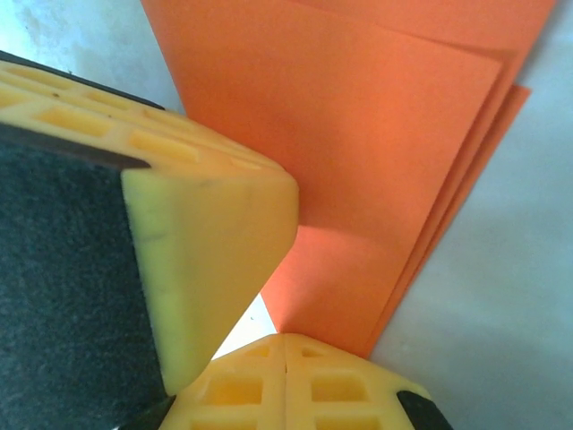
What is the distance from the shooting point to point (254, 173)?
0.202ft

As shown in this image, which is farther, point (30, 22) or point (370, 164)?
point (30, 22)

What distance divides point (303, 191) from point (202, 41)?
0.137ft

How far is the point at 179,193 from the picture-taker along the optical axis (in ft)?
0.143

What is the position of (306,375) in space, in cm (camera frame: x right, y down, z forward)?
(0.4, 3.1, 6.8)

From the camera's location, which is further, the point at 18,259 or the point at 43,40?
the point at 43,40

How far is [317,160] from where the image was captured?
0.231 feet

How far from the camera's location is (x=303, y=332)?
87 mm

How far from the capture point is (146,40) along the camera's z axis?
0.306 feet

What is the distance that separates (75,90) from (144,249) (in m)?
0.041

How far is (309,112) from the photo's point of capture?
0.069m

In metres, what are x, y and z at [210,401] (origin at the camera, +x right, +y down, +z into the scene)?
(-0.014, 0.034, 0.065)

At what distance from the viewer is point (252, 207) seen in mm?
59

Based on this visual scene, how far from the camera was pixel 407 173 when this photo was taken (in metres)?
0.060

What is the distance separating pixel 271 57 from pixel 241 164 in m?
0.024

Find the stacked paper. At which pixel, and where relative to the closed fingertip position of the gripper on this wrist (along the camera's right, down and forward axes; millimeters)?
(358,133), offset (12, -51, -30)

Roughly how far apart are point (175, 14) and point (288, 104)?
3.8 centimetres

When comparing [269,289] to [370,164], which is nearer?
[370,164]
